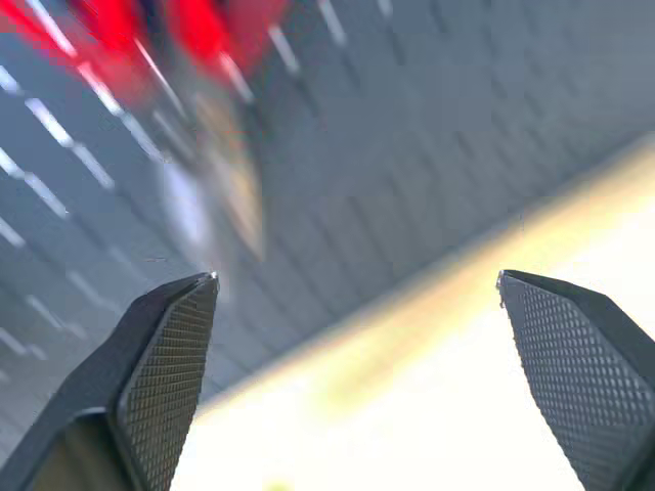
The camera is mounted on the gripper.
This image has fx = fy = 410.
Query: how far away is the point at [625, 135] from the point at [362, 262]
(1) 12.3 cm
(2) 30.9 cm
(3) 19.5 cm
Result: 3
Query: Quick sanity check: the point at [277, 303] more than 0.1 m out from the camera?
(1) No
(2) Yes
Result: 2
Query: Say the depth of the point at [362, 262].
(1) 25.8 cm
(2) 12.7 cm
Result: 1
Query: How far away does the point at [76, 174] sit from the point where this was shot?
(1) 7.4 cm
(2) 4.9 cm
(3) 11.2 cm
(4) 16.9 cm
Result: 4
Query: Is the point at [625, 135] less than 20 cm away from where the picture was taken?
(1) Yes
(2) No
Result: 2
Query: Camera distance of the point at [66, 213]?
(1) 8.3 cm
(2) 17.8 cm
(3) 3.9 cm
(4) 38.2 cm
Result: 2
